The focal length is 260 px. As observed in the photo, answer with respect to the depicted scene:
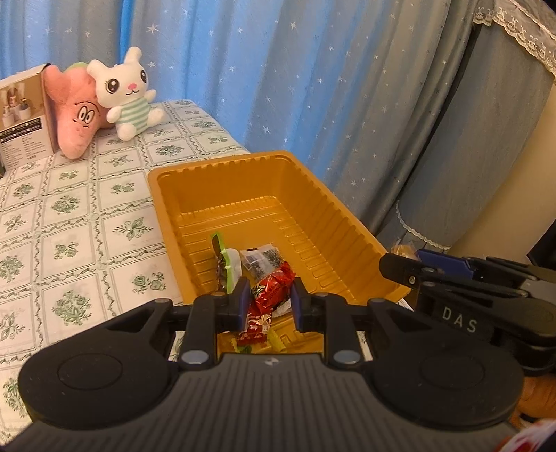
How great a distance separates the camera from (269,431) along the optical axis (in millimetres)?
38

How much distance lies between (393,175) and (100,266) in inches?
48.37

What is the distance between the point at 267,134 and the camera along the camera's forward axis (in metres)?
0.89

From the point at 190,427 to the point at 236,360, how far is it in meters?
0.02

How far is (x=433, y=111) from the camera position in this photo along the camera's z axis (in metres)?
0.89

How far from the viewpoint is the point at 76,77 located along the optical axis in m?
0.35

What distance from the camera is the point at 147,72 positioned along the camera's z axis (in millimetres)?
563

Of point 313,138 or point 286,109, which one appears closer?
point 286,109

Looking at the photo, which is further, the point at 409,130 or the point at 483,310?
the point at 409,130

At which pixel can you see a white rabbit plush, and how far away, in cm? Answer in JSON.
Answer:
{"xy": [126, 94], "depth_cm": 40.3}

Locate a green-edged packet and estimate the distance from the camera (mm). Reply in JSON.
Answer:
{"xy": [227, 266], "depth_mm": 261}

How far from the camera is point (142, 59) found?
0.53 m

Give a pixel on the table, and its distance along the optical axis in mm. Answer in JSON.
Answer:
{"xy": [69, 216], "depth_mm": 295}

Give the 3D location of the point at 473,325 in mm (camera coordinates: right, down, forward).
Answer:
(89, 47, 81)

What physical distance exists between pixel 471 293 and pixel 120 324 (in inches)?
5.89

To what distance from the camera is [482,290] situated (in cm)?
9.4

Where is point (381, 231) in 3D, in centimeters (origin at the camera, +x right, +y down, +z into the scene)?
(57.9, 6.2, 128.6)

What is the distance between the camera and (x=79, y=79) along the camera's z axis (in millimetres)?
358

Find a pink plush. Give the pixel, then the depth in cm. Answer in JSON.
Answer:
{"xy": [76, 111], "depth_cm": 37.5}

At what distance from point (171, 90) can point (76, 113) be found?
0.33 m

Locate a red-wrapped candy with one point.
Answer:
(272, 289)

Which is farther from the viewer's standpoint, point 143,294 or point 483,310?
point 143,294

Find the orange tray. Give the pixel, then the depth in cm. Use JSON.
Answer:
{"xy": [351, 223], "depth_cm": 30.3}
